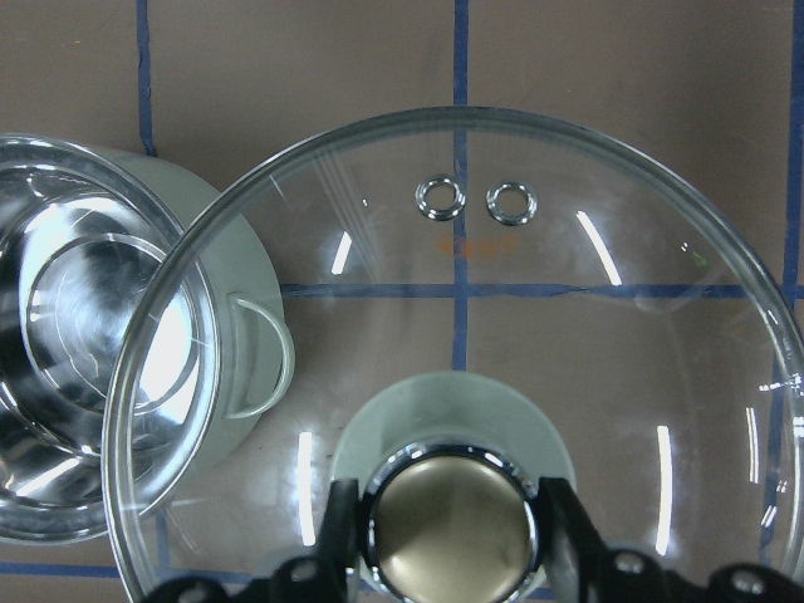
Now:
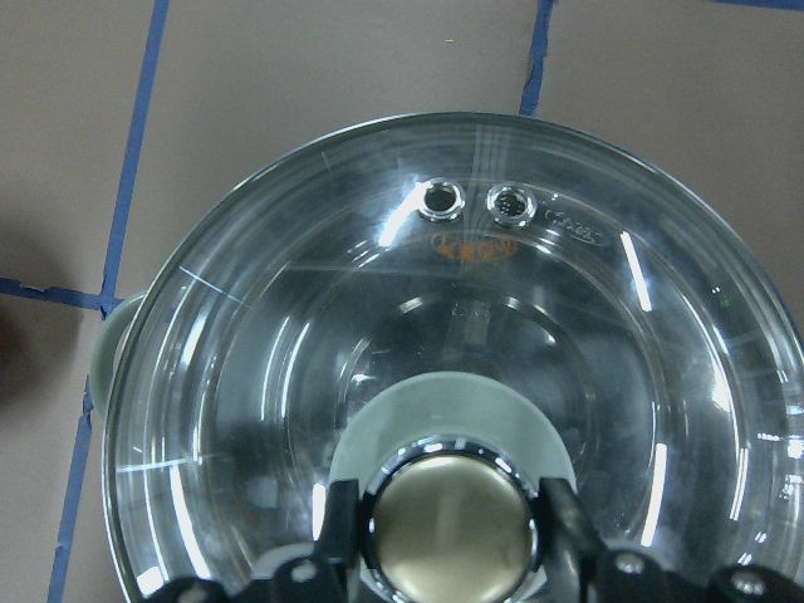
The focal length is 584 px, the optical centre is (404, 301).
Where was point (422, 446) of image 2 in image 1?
moved
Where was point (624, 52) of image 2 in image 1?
[204, 30]
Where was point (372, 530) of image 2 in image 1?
moved
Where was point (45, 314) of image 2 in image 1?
out of view
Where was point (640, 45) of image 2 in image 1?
[214, 23]
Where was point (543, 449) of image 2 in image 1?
moved
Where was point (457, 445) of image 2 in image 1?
moved
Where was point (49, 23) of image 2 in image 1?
out of view
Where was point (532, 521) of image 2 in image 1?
moved
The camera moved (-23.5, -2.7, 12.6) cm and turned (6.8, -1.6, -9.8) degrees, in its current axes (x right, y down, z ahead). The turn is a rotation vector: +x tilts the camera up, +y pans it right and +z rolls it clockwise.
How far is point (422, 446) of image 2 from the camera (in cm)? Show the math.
Match in image 1: it moved, so can't triangulate
Estimated depth ≈ 14.9 cm
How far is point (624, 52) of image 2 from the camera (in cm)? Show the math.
Match in image 1: (204, 30)
Lens distortion: small
With the camera's turn undone = (204, 30) rotated by (-6.8, 1.6, 9.8) degrees = (272, 85)
Disparity in x = 272 - 624 = -352 px
Pixels from centre = 272 - 404 = -132 px
Depth = (focal length × move right - pixels from centre × move ahead) / disparity = (584 × (-23.5) - (-132) × 12.6) / (-352) = (-13724 - (-1663.2)) / (-352) = -12060.8 / (-352) = 34.3 cm
